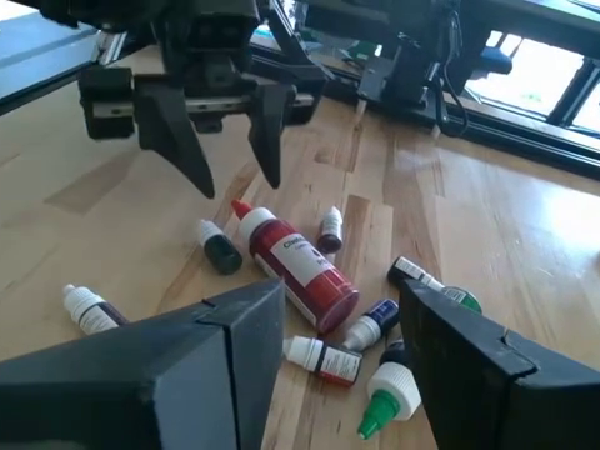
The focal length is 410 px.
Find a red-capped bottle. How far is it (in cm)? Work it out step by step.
Location: (324, 295)
Edges: (272, 275), (308, 242)
Size in pixels = √((308 − 272)² + (275 − 242)²) = 49 px
Actual size ≈ 3.1 cm
Distance from the camera = focal length × actual size ÷ size in pixels = 410 × 3.1 ÷ 49 = 25.9 cm
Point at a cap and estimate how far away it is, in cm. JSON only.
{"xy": [255, 216], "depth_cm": 28.0}
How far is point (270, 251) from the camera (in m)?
0.26
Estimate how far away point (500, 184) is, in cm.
48.0
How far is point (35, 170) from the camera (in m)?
0.31
